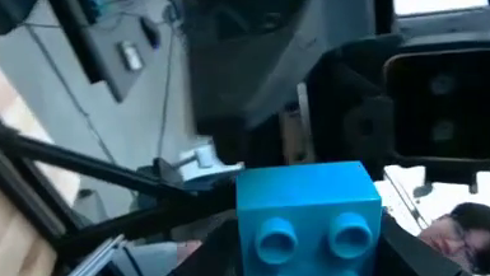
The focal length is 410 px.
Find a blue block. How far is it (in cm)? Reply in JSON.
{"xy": [306, 243], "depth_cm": 8.8}
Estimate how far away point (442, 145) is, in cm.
16.0
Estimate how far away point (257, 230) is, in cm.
8.6
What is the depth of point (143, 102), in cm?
393.2
